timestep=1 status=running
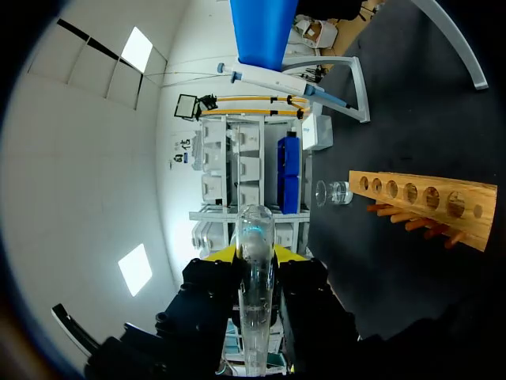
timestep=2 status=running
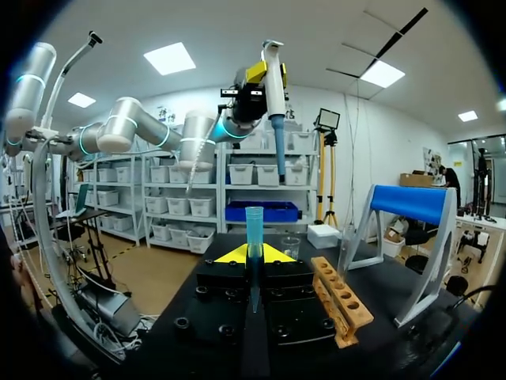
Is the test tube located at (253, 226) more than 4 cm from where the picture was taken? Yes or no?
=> yes
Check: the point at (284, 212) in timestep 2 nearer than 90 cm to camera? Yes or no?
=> no
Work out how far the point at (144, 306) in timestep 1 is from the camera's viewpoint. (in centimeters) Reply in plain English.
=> Seen from the camera, the point at (144, 306) in timestep 1 lies at a depth of 156 cm.
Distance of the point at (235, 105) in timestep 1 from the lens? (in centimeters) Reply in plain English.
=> From where the picture was taken, the point at (235, 105) in timestep 1 is about 217 cm away.
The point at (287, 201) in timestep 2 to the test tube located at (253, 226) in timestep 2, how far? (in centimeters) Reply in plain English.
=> The straight-line distance between the point at (287, 201) in timestep 2 and the test tube located at (253, 226) in timestep 2 is 243 cm.
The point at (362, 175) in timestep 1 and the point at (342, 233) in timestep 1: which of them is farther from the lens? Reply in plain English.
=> Of the point at (362, 175) in timestep 1 and the point at (342, 233) in timestep 1, the camera is farther from the point at (342, 233) in timestep 1.
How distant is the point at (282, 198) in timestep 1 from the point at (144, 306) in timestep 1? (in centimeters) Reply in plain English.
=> distance from the point at (144, 306) in timestep 1 to the point at (282, 198) in timestep 1 is roughly 265 cm
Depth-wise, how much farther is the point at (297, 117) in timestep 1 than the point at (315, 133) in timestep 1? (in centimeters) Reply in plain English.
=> The additional distance from the camera to the point at (297, 117) in timestep 1, beyond the point at (315, 133) in timestep 1, is 116 cm.
